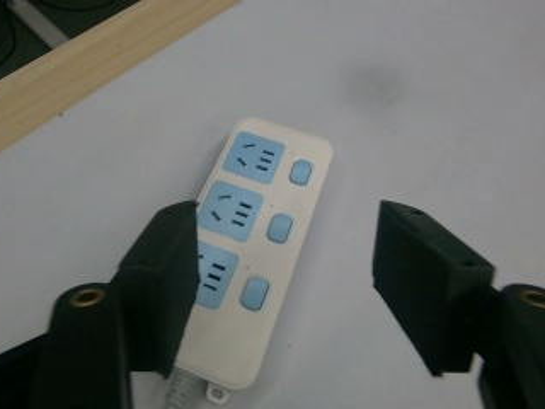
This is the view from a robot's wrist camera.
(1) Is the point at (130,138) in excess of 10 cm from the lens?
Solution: Yep.
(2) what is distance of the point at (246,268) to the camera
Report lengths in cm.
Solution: 21.2 cm.
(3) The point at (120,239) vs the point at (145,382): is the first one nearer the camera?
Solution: Nope.
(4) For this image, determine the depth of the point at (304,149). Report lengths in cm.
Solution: 25.0 cm.
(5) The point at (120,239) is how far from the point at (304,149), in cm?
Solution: 13.9 cm.
